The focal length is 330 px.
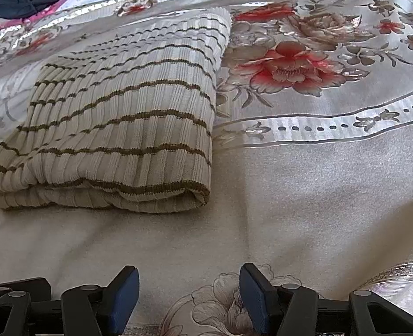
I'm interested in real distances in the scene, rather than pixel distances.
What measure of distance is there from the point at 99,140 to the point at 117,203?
0.045 m

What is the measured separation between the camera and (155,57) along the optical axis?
25.2 cm

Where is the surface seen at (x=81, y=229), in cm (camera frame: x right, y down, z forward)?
(-8.4, 4.1, 20.8)

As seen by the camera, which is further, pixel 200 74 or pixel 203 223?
pixel 200 74

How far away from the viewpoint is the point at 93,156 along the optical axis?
0.205 metres

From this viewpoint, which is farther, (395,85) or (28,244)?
(395,85)

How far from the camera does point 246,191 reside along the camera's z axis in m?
0.206

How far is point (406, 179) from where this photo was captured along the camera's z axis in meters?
0.191

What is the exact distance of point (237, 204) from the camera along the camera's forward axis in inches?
7.88

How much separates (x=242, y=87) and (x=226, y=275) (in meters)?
0.188

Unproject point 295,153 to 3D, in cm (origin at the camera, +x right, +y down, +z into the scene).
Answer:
(6.3, -1.1, 22.6)

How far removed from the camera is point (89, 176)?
198mm

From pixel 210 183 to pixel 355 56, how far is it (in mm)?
240

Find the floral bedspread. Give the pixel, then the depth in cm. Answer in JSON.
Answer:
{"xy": [344, 175], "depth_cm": 20.4}

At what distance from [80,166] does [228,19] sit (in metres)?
0.267

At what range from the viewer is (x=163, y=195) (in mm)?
194

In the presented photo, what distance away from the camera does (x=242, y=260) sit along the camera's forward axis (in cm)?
17.0

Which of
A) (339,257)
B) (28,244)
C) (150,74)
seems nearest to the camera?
(339,257)
